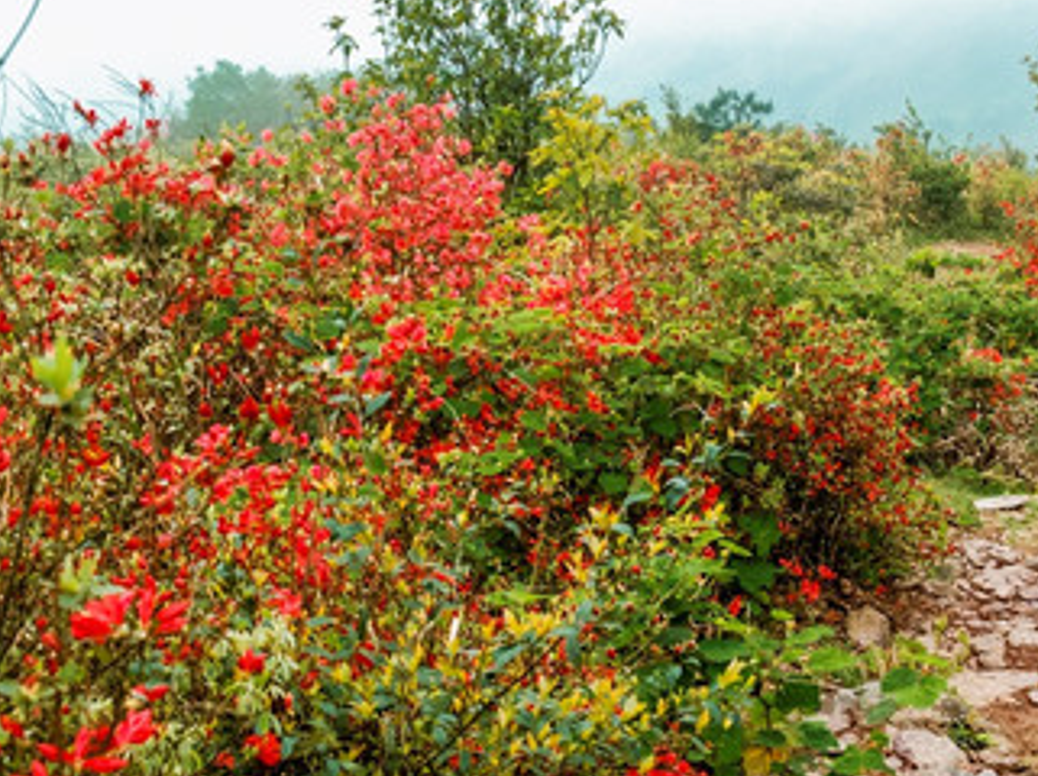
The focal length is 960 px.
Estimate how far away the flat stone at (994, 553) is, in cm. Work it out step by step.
Opposite edges: (958, 550), (1023, 560)
True span ≈ 40.0 cm
Span in pixels = √((1023 − 958)² + (560 − 550)²) = 66 px
Distance from the camera = focal length × true span ÷ span in pixels = 960 × 40.0 ÷ 66 = 581.8 cm
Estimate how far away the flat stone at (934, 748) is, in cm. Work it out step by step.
Opposite edges: (894, 750), (963, 750)
True span ≈ 29.6 cm
Span in pixels = 963 − 894 = 69 px
Distance from the camera = focal length × true span ÷ span in pixels = 960 × 29.6 ÷ 69 = 411.8 cm
